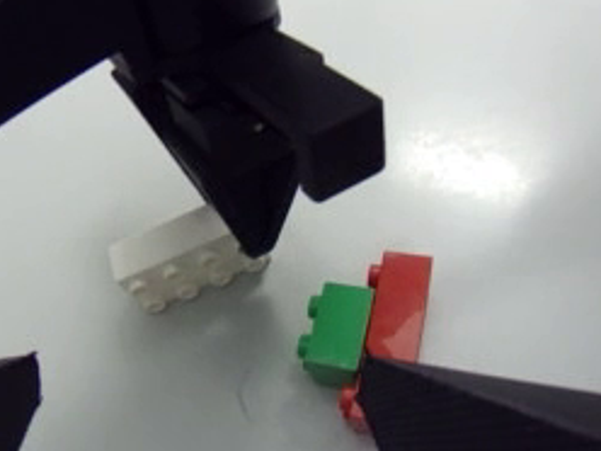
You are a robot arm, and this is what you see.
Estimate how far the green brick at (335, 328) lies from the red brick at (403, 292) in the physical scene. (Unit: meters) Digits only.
0.028

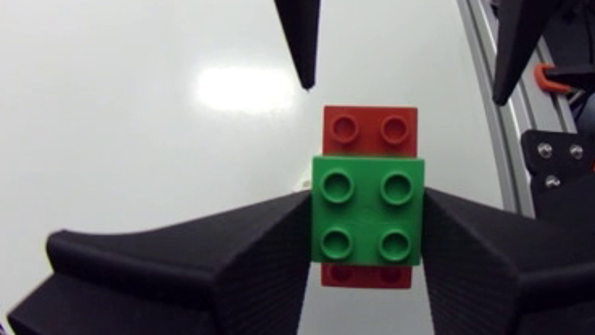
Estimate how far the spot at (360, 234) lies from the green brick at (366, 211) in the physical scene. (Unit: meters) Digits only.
0.007

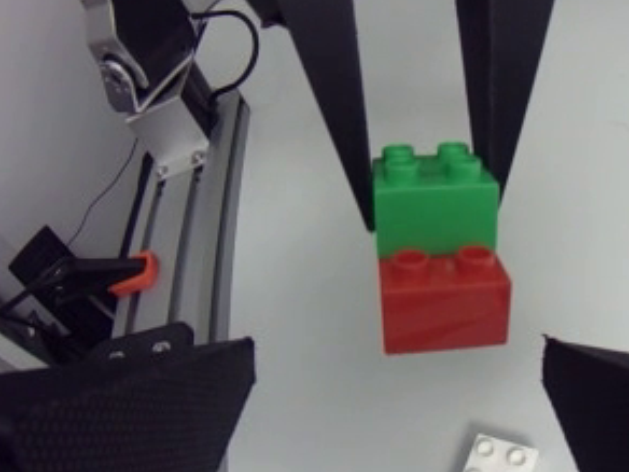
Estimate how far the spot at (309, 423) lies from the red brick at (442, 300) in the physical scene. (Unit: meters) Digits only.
0.189

